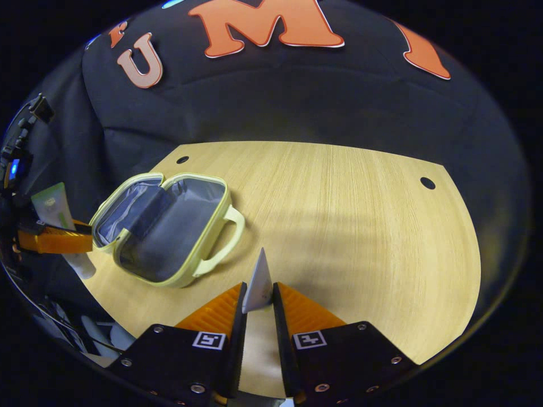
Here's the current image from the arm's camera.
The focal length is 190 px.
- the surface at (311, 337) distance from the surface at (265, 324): 9.3 inches
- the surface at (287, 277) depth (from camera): 11.7 inches
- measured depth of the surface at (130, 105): 19.4 inches
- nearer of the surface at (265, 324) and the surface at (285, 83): The surface at (265, 324)
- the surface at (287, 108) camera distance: 18.5 inches
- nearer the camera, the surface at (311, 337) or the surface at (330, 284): The surface at (311, 337)
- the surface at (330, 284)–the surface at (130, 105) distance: 38.1 inches
